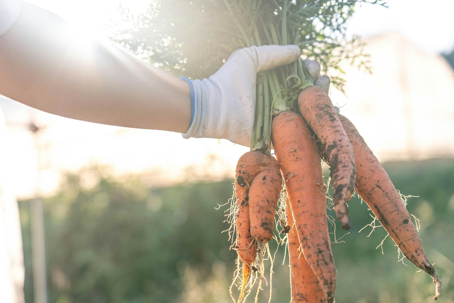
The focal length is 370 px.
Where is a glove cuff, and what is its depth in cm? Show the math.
Position in the image: (203, 109)
Edge pixels: (203, 79), (204, 137)
Size in the image = sqrt((204 - 203)^2 + (137 - 79)^2) = 58 px
Physical size ≈ 7.6 cm
Distance = focal length * physical size / size in the image = 370 * 7.6 / 58 = 48.5 cm
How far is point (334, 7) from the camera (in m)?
0.505
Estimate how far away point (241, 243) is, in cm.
49.8
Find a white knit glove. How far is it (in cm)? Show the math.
Position in the image: (236, 92)
Edge pixels: (184, 137), (289, 45)
Size in the image = sqrt((289 - 184)^2 + (137 - 45)^2) = 140 px
Physical size ≈ 18.7 cm
Distance = focal length * physical size / size in the image = 370 * 18.7 / 140 = 49.4 cm
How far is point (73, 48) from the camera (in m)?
0.360
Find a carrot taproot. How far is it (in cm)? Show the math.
Position in the image: (387, 203)
Edge pixels: (338, 115), (439, 295)
Size in the image = sqrt((439 - 338)^2 + (295 - 115)^2) = 206 px
Physical size ≈ 27.6 cm
Distance = focal length * physical size / size in the image = 370 * 27.6 / 206 = 49.6 cm
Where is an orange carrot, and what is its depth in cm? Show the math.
Position in the image: (332, 147)
Edge pixels: (313, 85), (349, 227)
Size in the image = sqrt((349 - 313)^2 + (227 - 85)^2) = 146 px
Physical size ≈ 18.2 cm
Distance = focal length * physical size / size in the image = 370 * 18.2 / 146 = 46.1 cm
